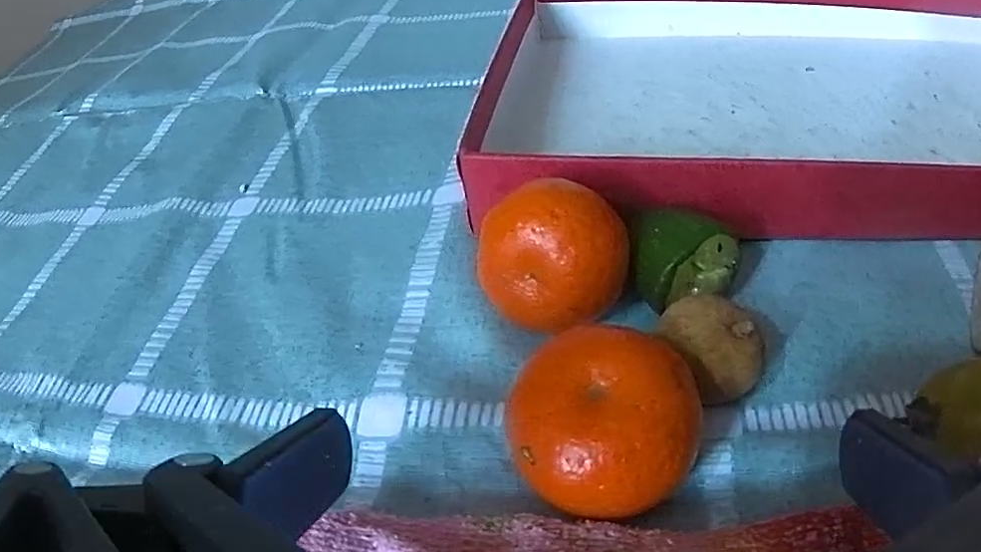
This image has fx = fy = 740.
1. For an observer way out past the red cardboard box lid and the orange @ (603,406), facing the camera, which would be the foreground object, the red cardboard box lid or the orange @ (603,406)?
the red cardboard box lid
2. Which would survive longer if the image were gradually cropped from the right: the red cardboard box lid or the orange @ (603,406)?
the orange
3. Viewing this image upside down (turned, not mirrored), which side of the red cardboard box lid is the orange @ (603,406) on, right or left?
right
